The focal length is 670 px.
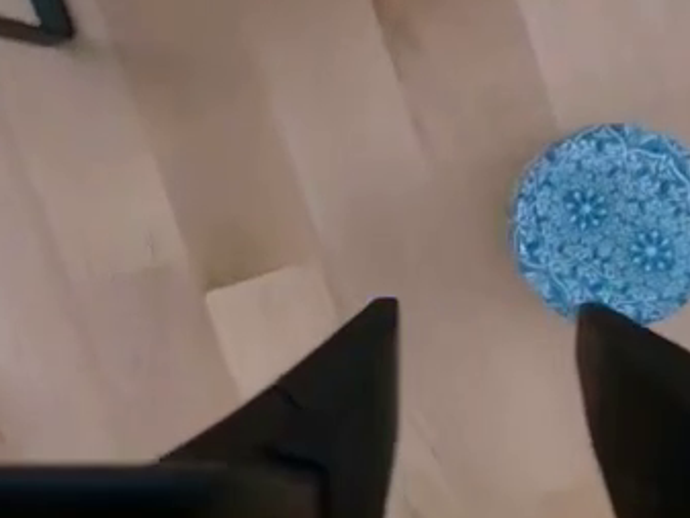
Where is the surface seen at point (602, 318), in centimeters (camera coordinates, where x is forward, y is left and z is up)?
(9.4, -3.8, -0.9)

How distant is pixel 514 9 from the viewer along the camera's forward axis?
0.718ft

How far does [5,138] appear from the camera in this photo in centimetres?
25.9

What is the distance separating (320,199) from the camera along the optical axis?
24.1 cm

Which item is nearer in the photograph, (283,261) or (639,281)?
(639,281)

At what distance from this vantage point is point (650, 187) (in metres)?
0.182

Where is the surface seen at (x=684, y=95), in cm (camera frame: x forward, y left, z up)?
(21.2, -11.7, 5.6)

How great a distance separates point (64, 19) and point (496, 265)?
178 millimetres

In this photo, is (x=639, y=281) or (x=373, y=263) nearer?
(x=639, y=281)

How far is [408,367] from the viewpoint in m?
0.245

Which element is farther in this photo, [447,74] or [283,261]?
[283,261]

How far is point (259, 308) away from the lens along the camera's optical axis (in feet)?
0.825

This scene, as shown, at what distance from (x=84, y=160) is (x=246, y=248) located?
67 mm

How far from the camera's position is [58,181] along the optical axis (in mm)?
257

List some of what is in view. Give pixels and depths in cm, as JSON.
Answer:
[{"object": "low blue candle stick holder", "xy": [619, 222], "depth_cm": 18.6}]

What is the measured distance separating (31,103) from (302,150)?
10.1 cm

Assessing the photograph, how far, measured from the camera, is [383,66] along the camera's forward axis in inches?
9.05

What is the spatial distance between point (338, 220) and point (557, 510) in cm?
13.5
